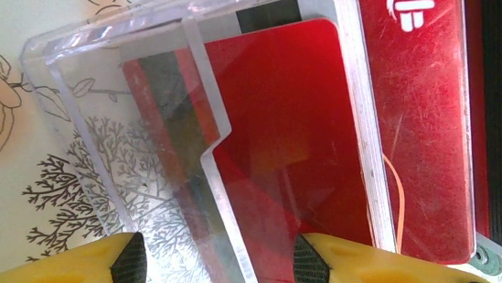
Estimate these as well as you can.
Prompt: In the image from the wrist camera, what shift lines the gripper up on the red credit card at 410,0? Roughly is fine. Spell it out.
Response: right four centimetres / up six centimetres

